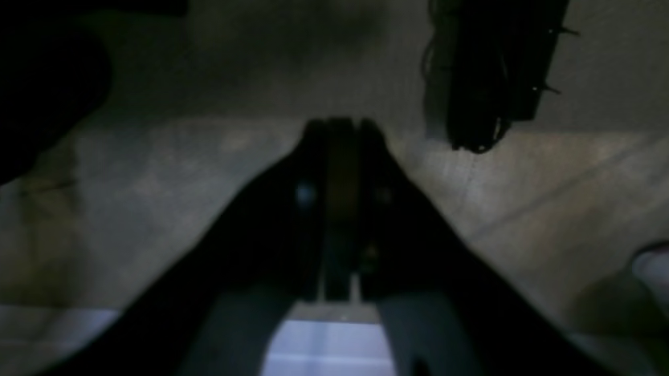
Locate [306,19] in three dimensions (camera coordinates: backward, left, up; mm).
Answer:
(-499, 33, 195)

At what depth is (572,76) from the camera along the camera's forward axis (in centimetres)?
52.5

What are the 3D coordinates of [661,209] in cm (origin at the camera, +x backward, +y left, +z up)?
(-63.7, -47.8, -3.2)

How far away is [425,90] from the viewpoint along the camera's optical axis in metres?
0.54

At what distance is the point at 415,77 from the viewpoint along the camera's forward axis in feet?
1.75

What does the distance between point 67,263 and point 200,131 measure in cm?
42.2

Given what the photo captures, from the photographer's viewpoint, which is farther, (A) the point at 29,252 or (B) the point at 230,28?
(A) the point at 29,252

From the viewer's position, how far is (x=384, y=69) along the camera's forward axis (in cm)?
53.0

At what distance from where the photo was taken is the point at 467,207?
655mm

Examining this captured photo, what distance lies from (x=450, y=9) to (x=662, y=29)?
244 millimetres

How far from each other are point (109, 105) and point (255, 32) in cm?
23.5

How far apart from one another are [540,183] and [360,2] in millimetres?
359

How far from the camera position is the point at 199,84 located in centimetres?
55.9

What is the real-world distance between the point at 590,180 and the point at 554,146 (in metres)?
0.09

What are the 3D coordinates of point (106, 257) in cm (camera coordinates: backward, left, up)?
(-78.0, 40.8, -12.5)

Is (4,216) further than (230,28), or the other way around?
(4,216)

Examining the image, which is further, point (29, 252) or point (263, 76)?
point (29, 252)

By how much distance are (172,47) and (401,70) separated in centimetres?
28.3

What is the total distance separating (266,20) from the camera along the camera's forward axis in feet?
1.65

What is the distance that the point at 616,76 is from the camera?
522 millimetres

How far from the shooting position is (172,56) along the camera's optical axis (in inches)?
21.19
